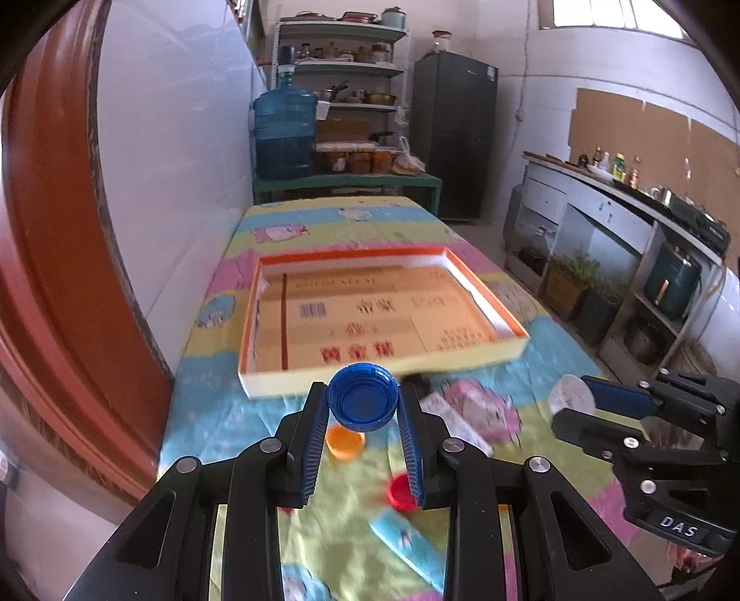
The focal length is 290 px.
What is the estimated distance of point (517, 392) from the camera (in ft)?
0.865

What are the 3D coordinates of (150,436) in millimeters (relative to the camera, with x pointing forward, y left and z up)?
(184, 191, -106)

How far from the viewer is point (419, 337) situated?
324mm

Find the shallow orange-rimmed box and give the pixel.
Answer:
(502, 355)

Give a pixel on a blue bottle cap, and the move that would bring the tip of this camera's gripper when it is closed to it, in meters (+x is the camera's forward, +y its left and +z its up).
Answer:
(363,396), offset (-0.006, 0.000, -0.001)

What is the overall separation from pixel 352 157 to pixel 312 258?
2.964 ft

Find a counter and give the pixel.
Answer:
(625, 217)

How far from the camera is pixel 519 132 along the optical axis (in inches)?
68.30

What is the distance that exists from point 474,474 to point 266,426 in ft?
0.663

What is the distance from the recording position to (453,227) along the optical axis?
222.0cm

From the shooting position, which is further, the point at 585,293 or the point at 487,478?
the point at 585,293

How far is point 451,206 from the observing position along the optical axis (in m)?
2.220

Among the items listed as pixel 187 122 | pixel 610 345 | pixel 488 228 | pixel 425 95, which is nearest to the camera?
pixel 187 122

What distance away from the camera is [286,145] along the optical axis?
971 mm

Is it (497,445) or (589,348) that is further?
(589,348)

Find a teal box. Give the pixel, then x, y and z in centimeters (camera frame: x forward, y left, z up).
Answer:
(410,543), at (14.5, -3.0, -15.1)

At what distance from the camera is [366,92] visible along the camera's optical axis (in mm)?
1757

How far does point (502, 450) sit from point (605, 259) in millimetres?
1602

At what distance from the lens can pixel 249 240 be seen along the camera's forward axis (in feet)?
1.759

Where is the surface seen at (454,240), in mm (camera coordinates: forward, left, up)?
(588, -194, 168)

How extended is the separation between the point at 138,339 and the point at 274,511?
0.723 feet
